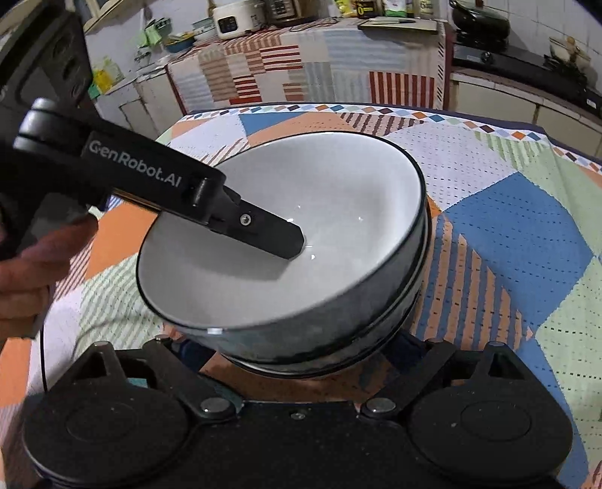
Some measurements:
Comparing point column 183, row 105 and point column 482, row 207, the smaller distance from the camera belongs to point column 482, row 207.
The distance from the camera to point column 273, row 37 is 843 millimeters.
A string stretched from point column 298, row 111 to point column 95, row 352 would measure 379 millimeters.
